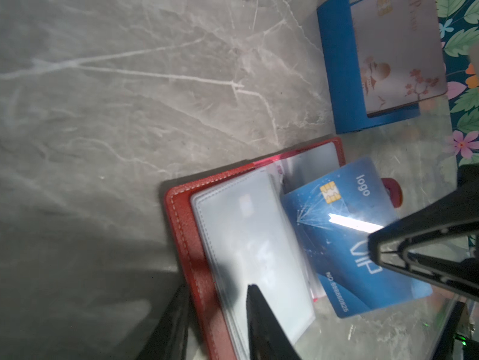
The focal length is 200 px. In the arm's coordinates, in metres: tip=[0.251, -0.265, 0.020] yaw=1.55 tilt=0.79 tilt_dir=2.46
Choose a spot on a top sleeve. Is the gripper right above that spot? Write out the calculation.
Top sleeve: pixel (247, 237)
Going straight down, the gripper lands at: (209, 291)
Error right in the picture ≈ 0.023 m
Error up in the picture ≈ 0.024 m
Picture right, in the arm's axes = (cos(yaw), sin(yaw)) = (cos(1.55), sin(1.55)) = (0.021, 1.000)
Picture up, in the arm's axes = (-sin(yaw), cos(yaw)) = (-1.000, 0.021)
Move = error right × picture right + error up × picture up = 0.023 × (0.021, 1.000) + 0.024 × (-1.000, 0.021) = (-0.024, 0.024) m
New position = tip + move = (0.251, -0.265) + (-0.024, 0.024) = (0.227, -0.241) m
Distance to move = √((-0.024)² + 0.024²) = 0.034 m
Lined up (within 0.02 m)? 0.034 ≥ 0.02, so no
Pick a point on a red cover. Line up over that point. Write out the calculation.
Red cover: pixel (183, 224)
Going straight down, the gripper lands at: (209, 291)
Error right in the picture ≈ -0.015 m
Error up in the picture ≈ 0.033 m
Picture right, in the arm's axes = (cos(yaw), sin(yaw)) = (cos(1.55), sin(1.55)) = (0.021, 1.000)
Picture up, in the arm's axes = (-sin(yaw), cos(yaw)) = (-1.000, 0.021)
Move = error right × picture right + error up × picture up = -0.015 × (0.021, 1.000) + 0.033 × (-1.000, 0.021) = (-0.033, -0.014) m
New position = tip + move = (0.251, -0.265) + (-0.033, -0.014) = (0.218, -0.279) m
Distance to move = √((-0.033)² + (-0.014)²) = 0.036 m
Lined up before the move (within 0.02 m)? 0.036 ≥ 0.02, so no
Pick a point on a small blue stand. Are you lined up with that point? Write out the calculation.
Small blue stand: pixel (344, 77)
Going straight down, the gripper lands at: (209, 291)
Error right in the picture ≈ 0.125 m
Error up in the picture ≈ 0.145 m
Picture right, in the arm's axes = (cos(yaw), sin(yaw)) = (cos(1.55), sin(1.55)) = (0.021, 1.000)
Picture up, in the arm's axes = (-sin(yaw), cos(yaw)) = (-1.000, 0.021)
Move = error right × picture right + error up × picture up = 0.125 × (0.021, 1.000) + 0.145 × (-1.000, 0.021) = (-0.142, 0.128) m
New position = tip + move = (0.251, -0.265) + (-0.142, 0.128) = (0.109, -0.137) m
Distance to move = √((-0.142)² + 0.128²) = 0.191 m
Lined up (within 0.02 m)? 0.191 ≥ 0.02, so no
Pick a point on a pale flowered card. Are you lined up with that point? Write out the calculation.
Pale flowered card: pixel (400, 57)
Going straight down, the gripper lands at: (209, 291)
Error right in the picture ≈ 0.148 m
Error up in the picture ≈ 0.151 m
Picture right, in the arm's axes = (cos(yaw), sin(yaw)) = (cos(1.55), sin(1.55)) = (0.021, 1.000)
Picture up, in the arm's axes = (-sin(yaw), cos(yaw)) = (-1.000, 0.021)
Move = error right × picture right + error up × picture up = 0.148 × (0.021, 1.000) + 0.151 × (-1.000, 0.021) = (-0.148, 0.151) m
New position = tip + move = (0.251, -0.265) + (-0.148, 0.151) = (0.103, -0.114) m
Distance to move = √((-0.148)² + 0.151²) = 0.211 m
Lined up (within 0.02 m)? 0.211 ≥ 0.02, so no
